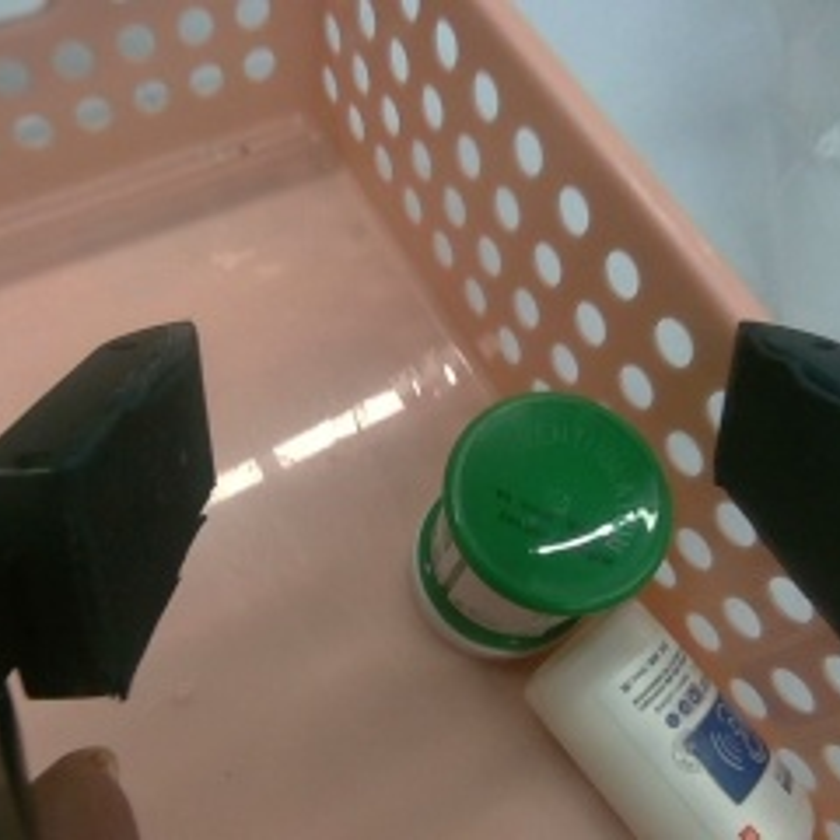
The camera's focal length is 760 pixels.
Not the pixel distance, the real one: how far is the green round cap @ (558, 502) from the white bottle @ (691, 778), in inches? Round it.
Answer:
My estimate is 2 inches.
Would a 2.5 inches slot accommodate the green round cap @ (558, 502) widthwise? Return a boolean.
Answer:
true
